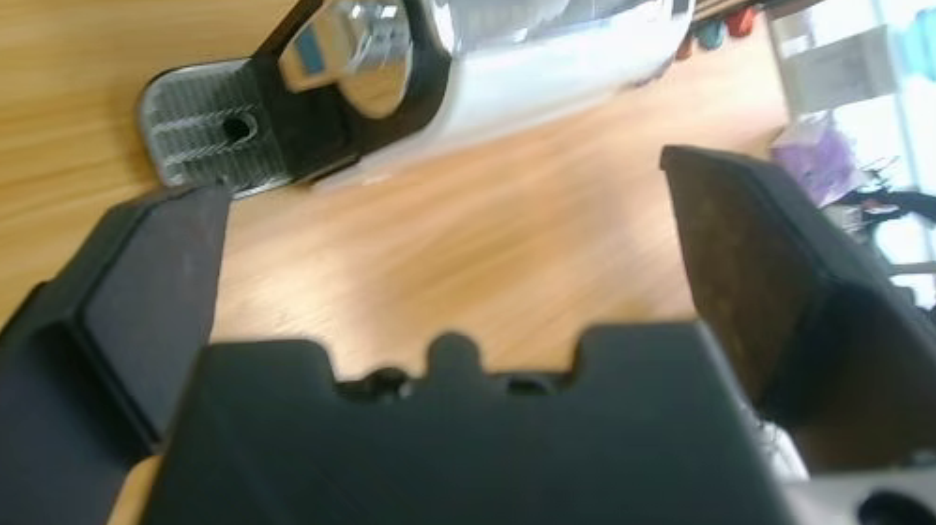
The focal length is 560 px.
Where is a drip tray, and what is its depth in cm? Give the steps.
Location: (203, 115)
Opposite edges: (148, 153), (268, 114)
Size in the image = √((268 − 148)² + (153 − 114)²) = 126 px
True size ≈ 7.5 cm
Distance = focal length × true size / size in the image = 560 × 7.5 / 126 = 33.3 cm
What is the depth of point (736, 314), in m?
0.090
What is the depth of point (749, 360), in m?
0.087
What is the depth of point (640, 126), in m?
0.661
